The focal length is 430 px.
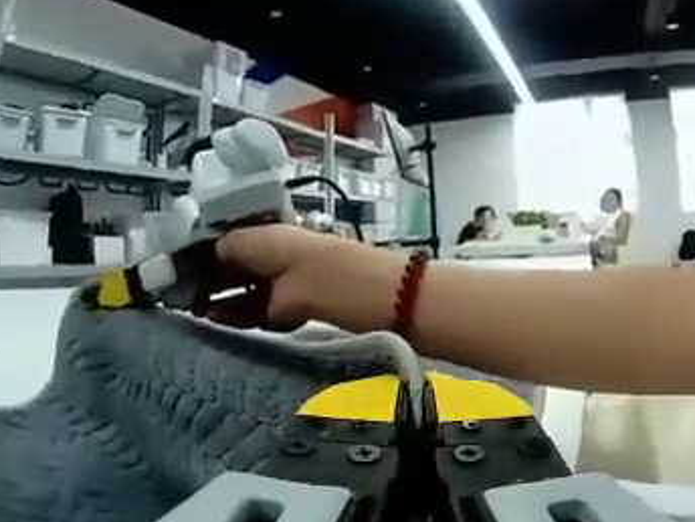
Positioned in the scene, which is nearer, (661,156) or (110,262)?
(110,262)

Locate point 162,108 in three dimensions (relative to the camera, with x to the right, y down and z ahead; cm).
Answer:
(-146.4, -109.5, 292.4)

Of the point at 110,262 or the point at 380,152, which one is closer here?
the point at 110,262

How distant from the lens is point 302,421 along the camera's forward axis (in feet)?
0.30

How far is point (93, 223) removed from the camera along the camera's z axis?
8.713 ft

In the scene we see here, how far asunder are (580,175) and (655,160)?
1.07m

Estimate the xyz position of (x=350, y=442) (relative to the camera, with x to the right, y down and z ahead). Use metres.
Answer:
(0.000, 0.038, 0.084)

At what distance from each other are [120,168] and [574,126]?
17.125ft

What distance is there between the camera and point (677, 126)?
4.11 metres

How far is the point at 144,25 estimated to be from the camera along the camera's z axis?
2.77m

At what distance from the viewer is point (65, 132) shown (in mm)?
1861

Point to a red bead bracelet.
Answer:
(405, 290)

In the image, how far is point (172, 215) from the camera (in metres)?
1.80

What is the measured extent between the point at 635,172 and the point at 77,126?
18.926ft

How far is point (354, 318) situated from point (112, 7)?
345.1 cm

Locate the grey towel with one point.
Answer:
(142,440)

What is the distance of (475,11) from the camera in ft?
9.06

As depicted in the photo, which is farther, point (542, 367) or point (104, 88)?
point (104, 88)

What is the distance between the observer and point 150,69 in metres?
2.88
